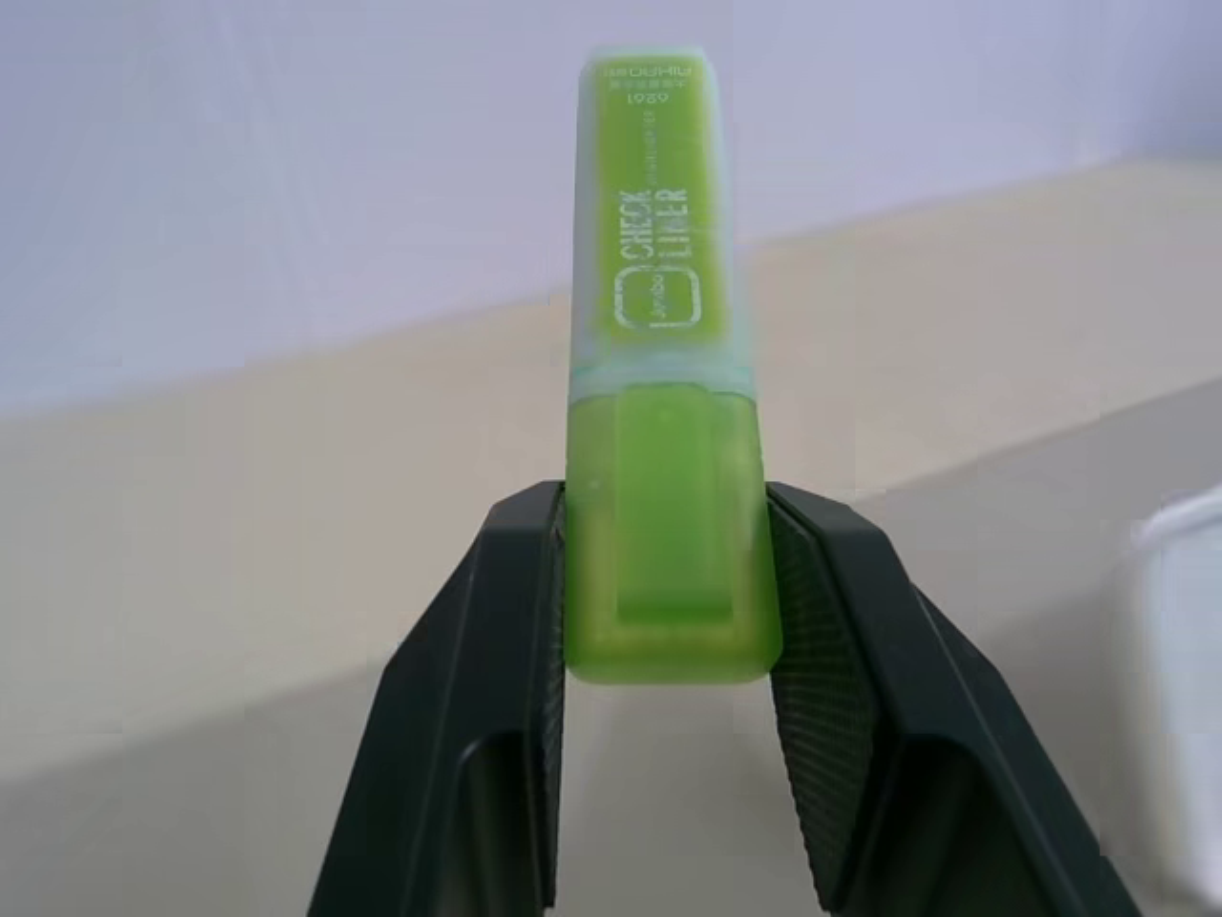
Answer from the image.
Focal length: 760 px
What gripper opening do I need for the green highlighter?
A. 2.4cm
B. 0.6cm
C. 0.3cm
D. 1.2cm
Answer: A. 2.4cm
